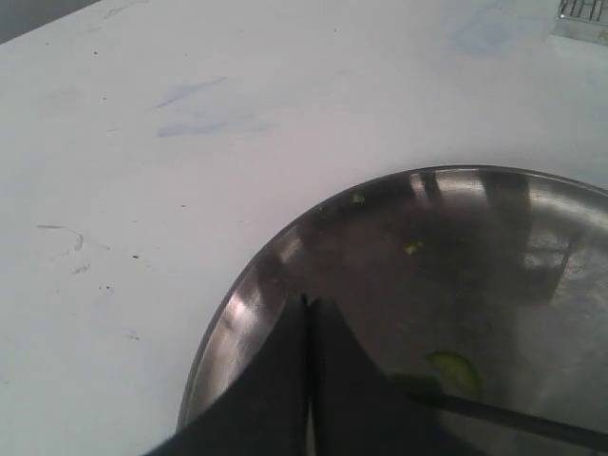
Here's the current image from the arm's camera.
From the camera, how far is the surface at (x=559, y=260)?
Roughly 226 mm.
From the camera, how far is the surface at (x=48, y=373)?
Roughly 211 mm.
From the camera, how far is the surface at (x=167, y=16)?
Roughly 405 mm.
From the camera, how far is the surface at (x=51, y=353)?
Roughly 217 mm.
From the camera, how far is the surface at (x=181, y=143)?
Roughly 302 mm.
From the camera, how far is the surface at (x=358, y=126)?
Roughly 302 mm.
